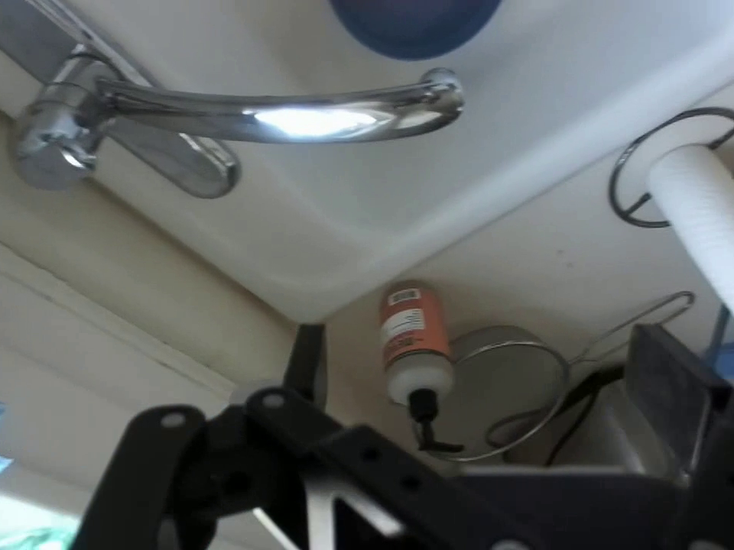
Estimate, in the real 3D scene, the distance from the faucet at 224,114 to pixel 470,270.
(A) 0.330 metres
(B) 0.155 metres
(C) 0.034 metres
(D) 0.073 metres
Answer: (A) 0.330 metres
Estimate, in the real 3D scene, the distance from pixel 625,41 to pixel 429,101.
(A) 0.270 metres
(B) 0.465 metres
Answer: (A) 0.270 metres
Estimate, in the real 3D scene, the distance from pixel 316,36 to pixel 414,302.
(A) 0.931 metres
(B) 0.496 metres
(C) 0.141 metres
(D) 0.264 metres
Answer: (D) 0.264 metres
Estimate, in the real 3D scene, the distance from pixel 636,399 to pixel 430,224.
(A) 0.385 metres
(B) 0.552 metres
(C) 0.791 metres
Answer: (A) 0.385 metres
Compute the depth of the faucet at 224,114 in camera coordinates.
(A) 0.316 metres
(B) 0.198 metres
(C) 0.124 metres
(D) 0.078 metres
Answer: (A) 0.316 metres
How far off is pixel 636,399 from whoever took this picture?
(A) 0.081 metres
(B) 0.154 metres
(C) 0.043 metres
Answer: (B) 0.154 metres
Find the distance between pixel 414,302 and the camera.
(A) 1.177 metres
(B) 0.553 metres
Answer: (B) 0.553 metres
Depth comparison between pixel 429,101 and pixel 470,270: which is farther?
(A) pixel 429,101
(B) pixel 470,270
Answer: (B) pixel 470,270
